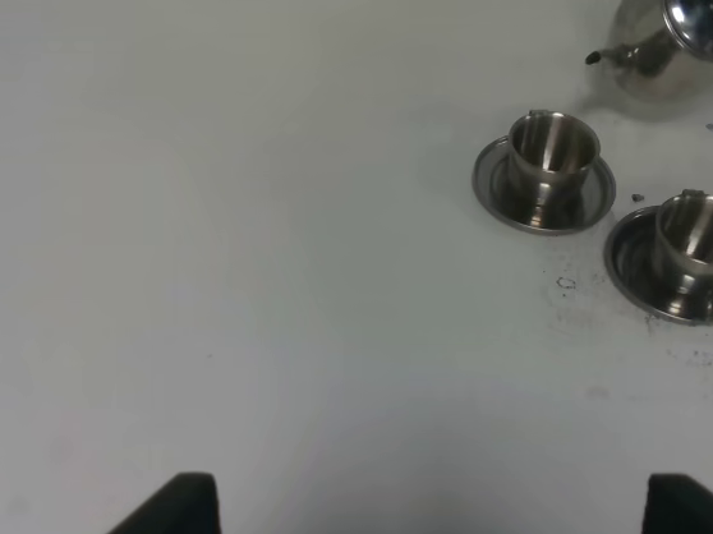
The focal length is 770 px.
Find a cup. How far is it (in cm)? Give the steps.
Position in the image: (705, 235)
Opposite edges: (700, 290), (710, 196)
Size in pixels = sqrt((710 - 700)^2 + (290 - 196)^2) = 95 px
Real size: about 5.9 cm
Depth = focal length * real size / size in pixels = 770 * 5.9 / 95 = 47.8 cm
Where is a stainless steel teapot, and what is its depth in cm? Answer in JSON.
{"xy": [674, 47], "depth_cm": 46.7}
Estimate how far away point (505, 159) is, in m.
0.515
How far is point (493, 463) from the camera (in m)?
0.392
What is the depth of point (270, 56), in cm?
59.2
